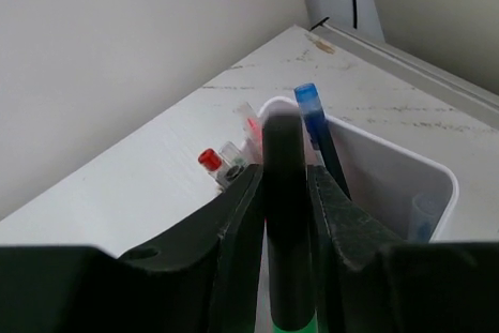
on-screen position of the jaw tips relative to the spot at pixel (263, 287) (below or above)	above
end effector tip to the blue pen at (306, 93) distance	1.7 inches
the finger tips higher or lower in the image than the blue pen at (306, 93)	lower
